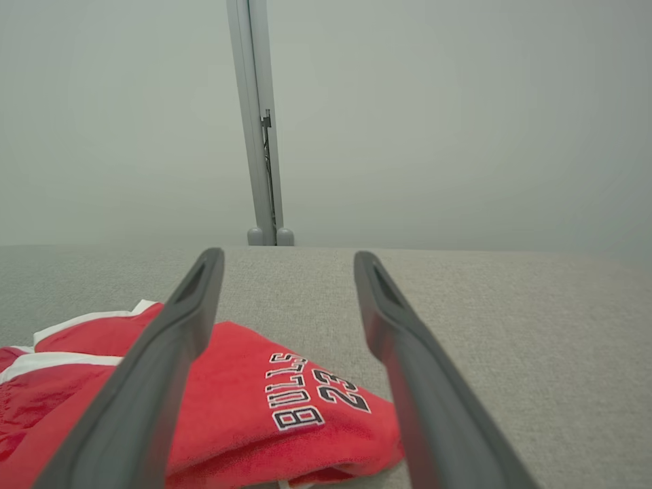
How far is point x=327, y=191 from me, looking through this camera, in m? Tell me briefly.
In camera coordinates, point x=327, y=191 has a depth of 0.699 meters.

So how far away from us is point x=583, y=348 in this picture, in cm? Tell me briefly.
Looking through the camera, point x=583, y=348 is about 29.3 centimeters away.

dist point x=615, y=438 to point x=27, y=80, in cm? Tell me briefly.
The estimated distance from point x=27, y=80 to point x=615, y=438 is 102.9 centimeters.

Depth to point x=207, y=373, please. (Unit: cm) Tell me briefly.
The distance between the lens and point x=207, y=373 is 20.7 centimeters.

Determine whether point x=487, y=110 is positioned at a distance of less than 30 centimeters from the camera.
No

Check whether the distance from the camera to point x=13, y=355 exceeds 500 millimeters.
No

